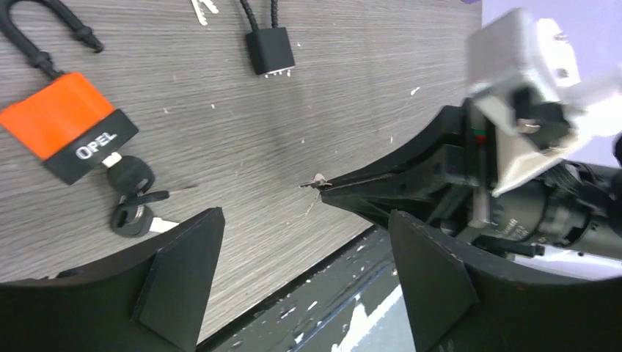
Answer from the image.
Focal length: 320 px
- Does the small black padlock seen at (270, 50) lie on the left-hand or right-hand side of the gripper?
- left
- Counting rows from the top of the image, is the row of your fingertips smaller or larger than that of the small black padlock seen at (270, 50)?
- larger
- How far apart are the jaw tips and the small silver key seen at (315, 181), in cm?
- 10.9 centimeters
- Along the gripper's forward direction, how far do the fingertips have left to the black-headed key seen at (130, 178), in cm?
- 3.5 centimeters
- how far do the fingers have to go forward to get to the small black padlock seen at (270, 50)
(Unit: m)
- 0.147 meters
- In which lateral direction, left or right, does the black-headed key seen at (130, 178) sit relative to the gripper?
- left
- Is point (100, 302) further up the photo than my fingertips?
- no
